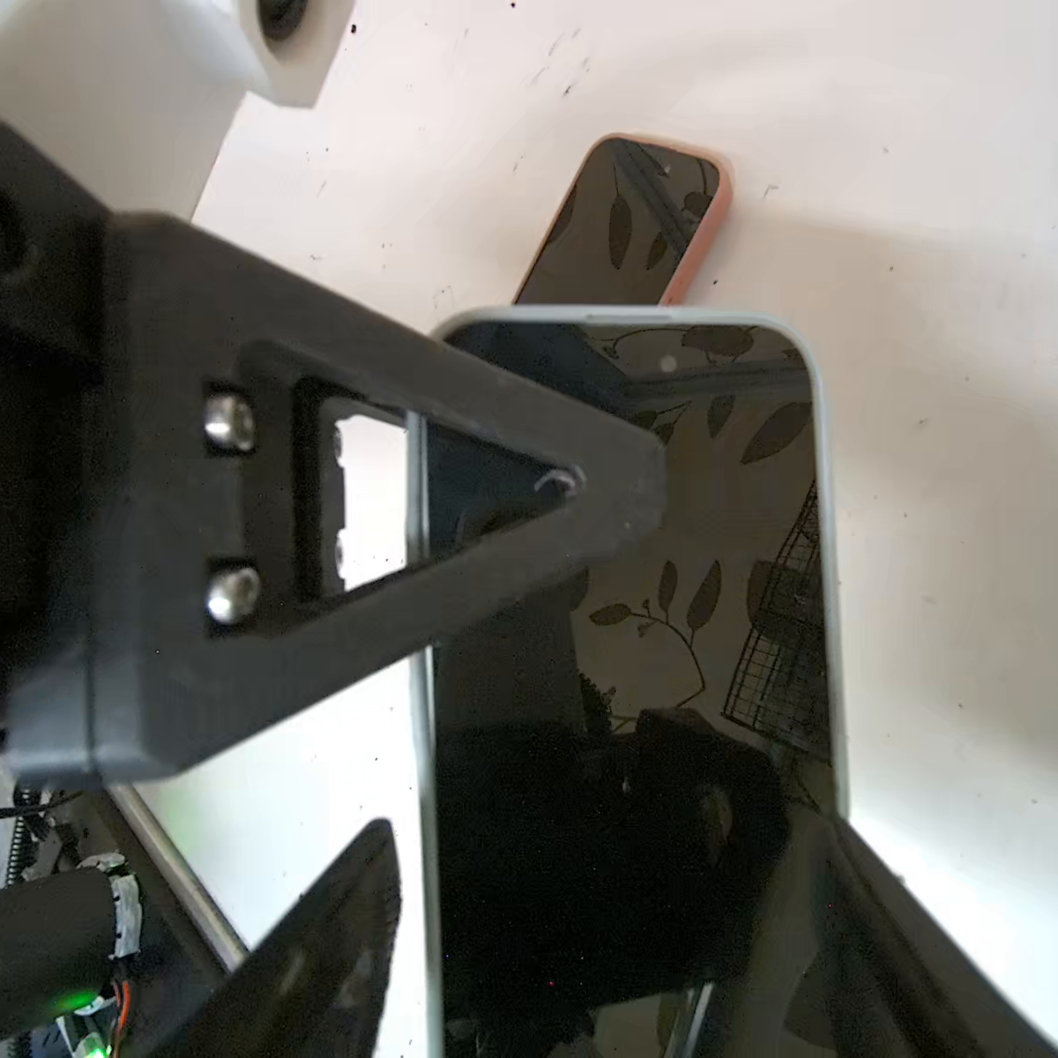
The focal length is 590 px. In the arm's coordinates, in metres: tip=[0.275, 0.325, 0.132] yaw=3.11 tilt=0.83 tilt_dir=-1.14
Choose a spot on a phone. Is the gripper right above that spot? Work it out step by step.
Phone: pixel (698, 550)
Spot straight below the gripper: (624, 839)
Error right in the picture ≈ 0.017 m
Error up in the picture ≈ 0.047 m
Picture right, in the arm's axes = (cos(yaw), sin(yaw)) = (cos(3.11), sin(3.11)) = (-1.000, 0.032)
Picture up, in the arm's axes = (-sin(yaw), cos(yaw)) = (-0.032, -1.000)
Move = error right · picture right + error up · picture up = 0.017 · (-1.000, 0.032) + 0.047 · (-0.032, -1.000) = (-0.019, -0.046) m
Target = tip + move = (0.275, 0.325) + (-0.019, -0.046) = (0.256, 0.279) m
Distance to move = √((-0.019)² + (-0.046)²) = 0.050 m
Lined up (within 0.02 m)? 0.050 ≥ 0.02, so no
